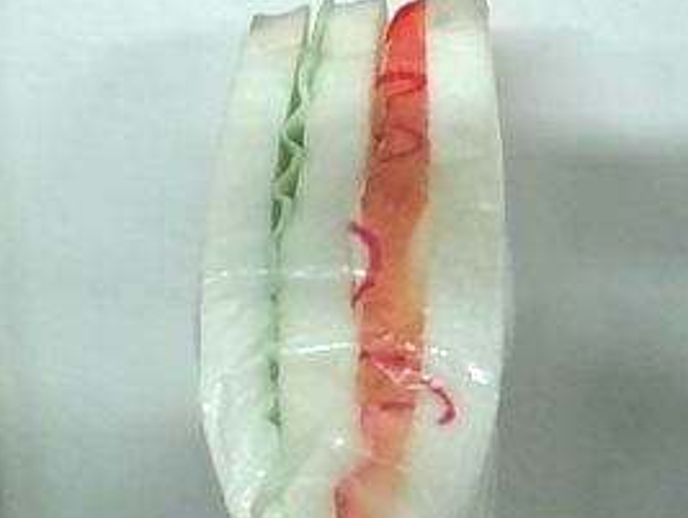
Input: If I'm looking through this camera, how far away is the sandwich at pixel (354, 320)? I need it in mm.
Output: Approx. 142 mm
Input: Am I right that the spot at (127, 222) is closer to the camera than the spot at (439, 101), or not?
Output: No
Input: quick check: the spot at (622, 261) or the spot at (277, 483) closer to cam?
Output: The spot at (277, 483)
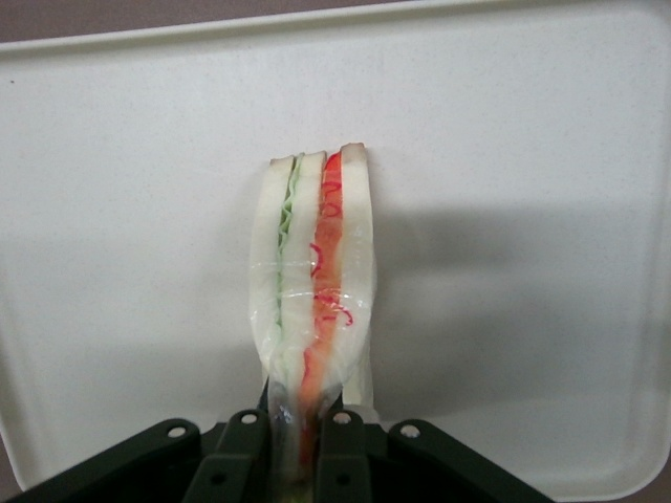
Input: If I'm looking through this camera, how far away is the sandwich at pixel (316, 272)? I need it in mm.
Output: Approx. 147 mm
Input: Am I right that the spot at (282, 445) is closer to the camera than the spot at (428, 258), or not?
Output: Yes
